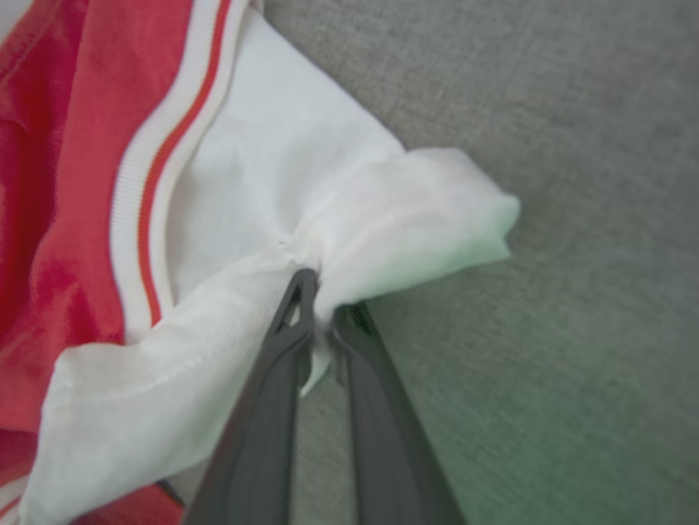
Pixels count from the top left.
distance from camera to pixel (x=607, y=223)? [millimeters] approximately 84 mm
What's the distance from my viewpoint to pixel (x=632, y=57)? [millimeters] approximately 81 mm
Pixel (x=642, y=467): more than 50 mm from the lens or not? yes
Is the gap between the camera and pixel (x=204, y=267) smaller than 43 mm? no
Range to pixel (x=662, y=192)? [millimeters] approximately 82 mm
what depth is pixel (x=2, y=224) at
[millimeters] approximately 98 mm
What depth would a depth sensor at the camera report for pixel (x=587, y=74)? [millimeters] approximately 83 mm
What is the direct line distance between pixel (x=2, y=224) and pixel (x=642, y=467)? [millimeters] approximately 187 mm
